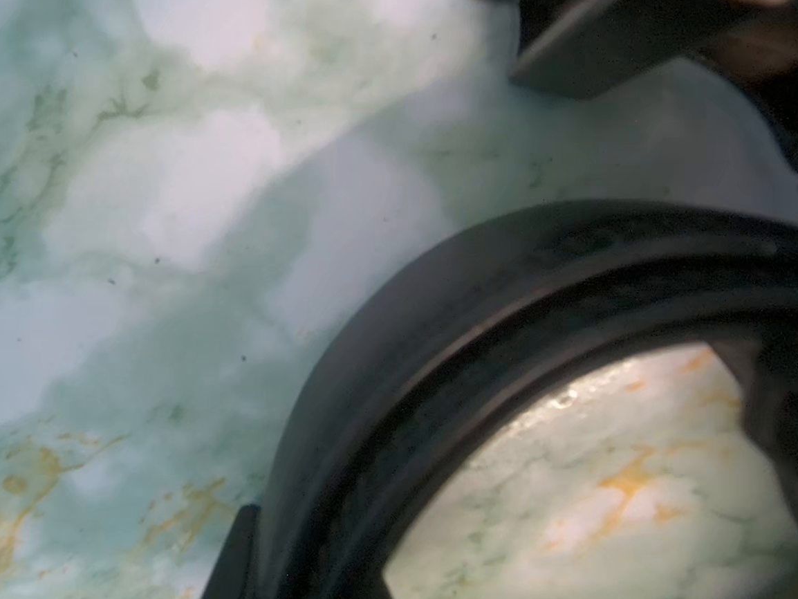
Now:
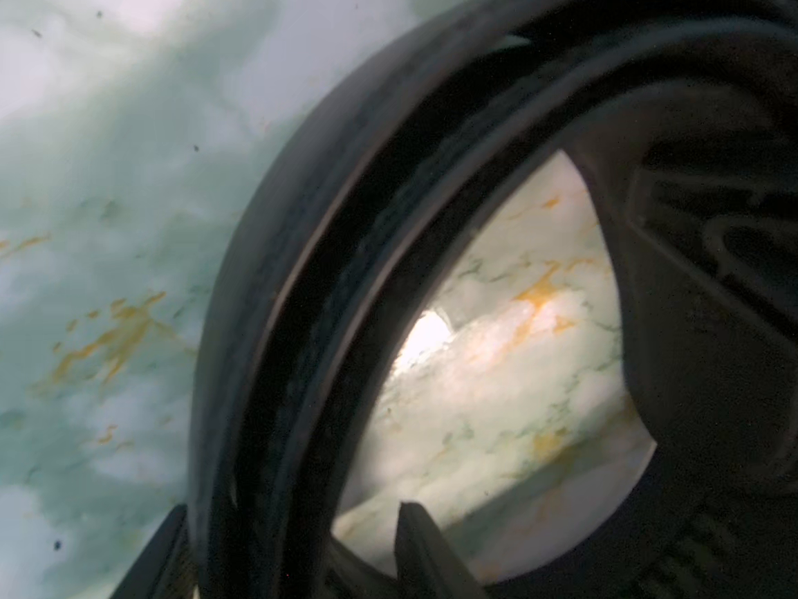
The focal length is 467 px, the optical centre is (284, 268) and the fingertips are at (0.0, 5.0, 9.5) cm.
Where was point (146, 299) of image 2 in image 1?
[211, 484]
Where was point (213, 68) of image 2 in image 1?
[253, 291]
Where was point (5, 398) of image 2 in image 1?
[106, 559]
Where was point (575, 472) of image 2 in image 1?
out of view
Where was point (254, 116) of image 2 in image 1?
[293, 327]
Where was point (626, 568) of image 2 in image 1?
out of view
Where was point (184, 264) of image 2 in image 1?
[242, 455]
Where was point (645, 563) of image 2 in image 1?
out of view
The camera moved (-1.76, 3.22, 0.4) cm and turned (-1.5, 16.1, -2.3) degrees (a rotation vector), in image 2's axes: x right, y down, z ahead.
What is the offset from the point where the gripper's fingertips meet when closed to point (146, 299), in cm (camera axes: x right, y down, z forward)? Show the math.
In image 1: (211, 484)
Lens distortion: small
Corrected for the turn = (211, 484) rotated by (1.5, -16.1, 2.3) degrees = (59, 482)
Disparity in y = 482 − 299 = 183 px
Pixels from centre = 482 − 268 = 214 px
Depth = (focal length × move down − pixels from centre × move ahead) ÷ disparity = (467 × 3.22 − 214 × 0.4) ÷ 183 = (1503.74 − 85.6) ÷ 183 = 1418.14 ÷ 183 = 7.7 cm
Right of the camera = (x − centre x) × depth ÷ focal length = (146 − 284) × 7.7 ÷ 467 = -2.3 cm
Down from the camera = (y − centre y) × depth ÷ focal length = (299 − 268) × 7.7 ÷ 467 = 0.5 cm
Offset = (right, down, depth) − fingertips = (-2.3, 0.5, 7.7) − (0.0, 5.0, 9.5) = (-2.3, -4.5, -1.8) cm
Between the fingers? no
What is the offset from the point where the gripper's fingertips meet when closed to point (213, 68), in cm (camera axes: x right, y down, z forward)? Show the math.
In image 1: (253, 291)
Lens distortion: small
Corrected for the turn = (253, 291) rotated by (1.5, -16.1, 2.3) degrees = (114, 276)
Disparity in y = 276 − 68 = 208 px
Pixels from centre = 276 − 268 = 8 px
Depth = (focal length × move down − pixels from centre × move ahead) ÷ disparity = (467 × 3.22 − 8 × 0.4) ÷ 208 = (1503.74 − 3.2) ÷ 208 = 1500.54 ÷ 208 = 7.2 cm
Right of the camera ≈ -1.1 cm
Down from the camera ≈ -2.9 cm
Offset = (right, down, depth) − fingertips = (-1.1, -2.9, 7.2) − (0.0, 5.0, 9.5) = (-1.1, -7.9, -2.3) cm
Between the fingers? no
